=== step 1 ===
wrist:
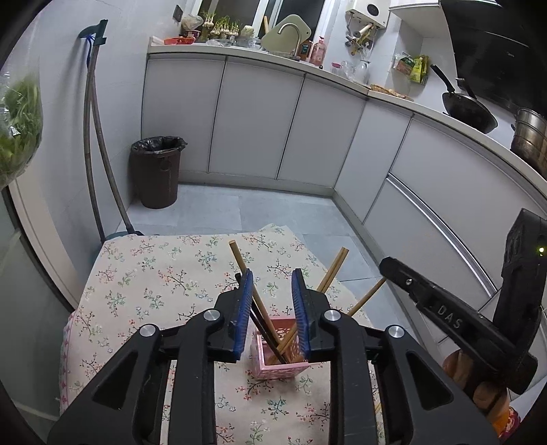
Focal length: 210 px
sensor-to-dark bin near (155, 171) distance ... 79.4 centimetres
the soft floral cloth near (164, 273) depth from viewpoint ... 36.8 centimetres
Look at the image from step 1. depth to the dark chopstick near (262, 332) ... 25.0 centimetres
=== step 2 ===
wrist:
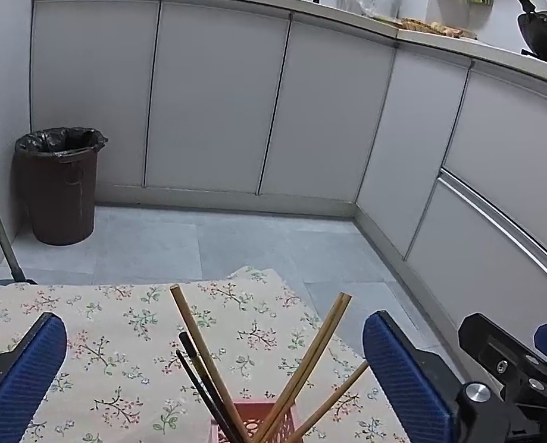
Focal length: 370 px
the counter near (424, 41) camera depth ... 97.8 centimetres
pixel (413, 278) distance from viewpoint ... 108.1 centimetres
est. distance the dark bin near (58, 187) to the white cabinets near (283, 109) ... 73.9 centimetres
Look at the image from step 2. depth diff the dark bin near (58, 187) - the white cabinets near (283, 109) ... -31.4 centimetres
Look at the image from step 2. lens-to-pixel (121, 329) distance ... 43.4 centimetres
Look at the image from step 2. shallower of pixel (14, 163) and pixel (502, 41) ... pixel (14, 163)
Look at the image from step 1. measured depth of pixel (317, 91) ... 93.7 centimetres
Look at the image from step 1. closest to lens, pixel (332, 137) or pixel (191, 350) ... pixel (191, 350)
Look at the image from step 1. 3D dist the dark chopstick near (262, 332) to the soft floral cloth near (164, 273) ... 23.7 centimetres
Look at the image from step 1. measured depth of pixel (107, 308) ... 27.1 centimetres
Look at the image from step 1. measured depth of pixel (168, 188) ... 89.8 centimetres
